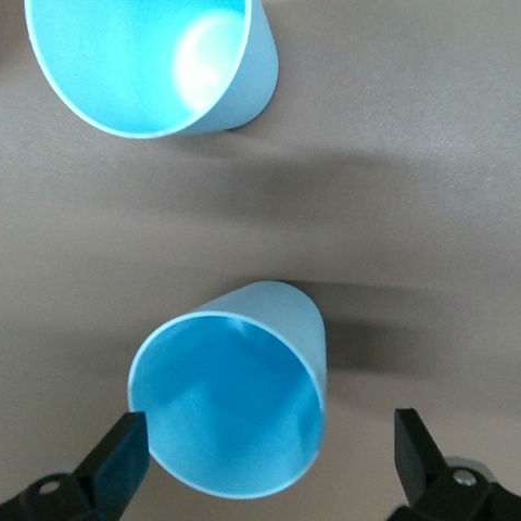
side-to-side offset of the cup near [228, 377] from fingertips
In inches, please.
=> It comes to 1.0in to the left.
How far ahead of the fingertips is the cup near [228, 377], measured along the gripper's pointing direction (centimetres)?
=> 5.2cm from the fingertips.
